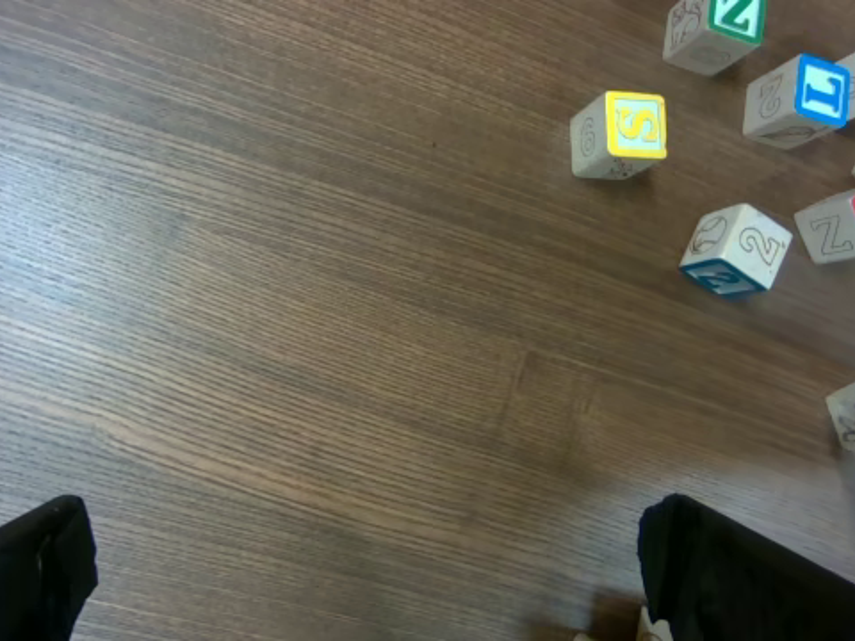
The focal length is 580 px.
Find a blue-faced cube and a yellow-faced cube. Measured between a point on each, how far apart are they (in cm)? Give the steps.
Blue-faced cube: at (738, 246), depth ≈ 26.0 cm
Yellow-faced cube: at (618, 125), depth ≈ 25.2 cm
Difference in the image plane ≈ 7.8 cm
Depth difference = 26.0 - 25.2 = 0.8 cm
Distance = √(difference in the image plane² + depth difference²) = √(7.8² + 0.8²) = 7.8 cm
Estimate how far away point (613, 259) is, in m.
0.281
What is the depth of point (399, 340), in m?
0.258
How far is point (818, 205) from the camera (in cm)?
29.3
